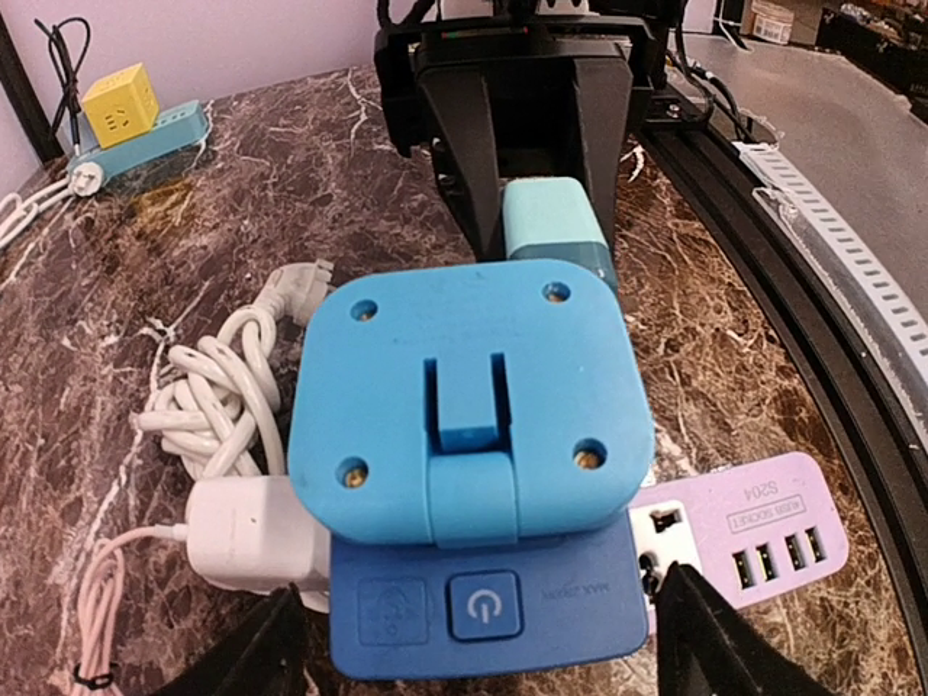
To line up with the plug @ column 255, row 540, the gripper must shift left.
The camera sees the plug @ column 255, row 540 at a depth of 11 centimeters.
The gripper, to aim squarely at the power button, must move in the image up.
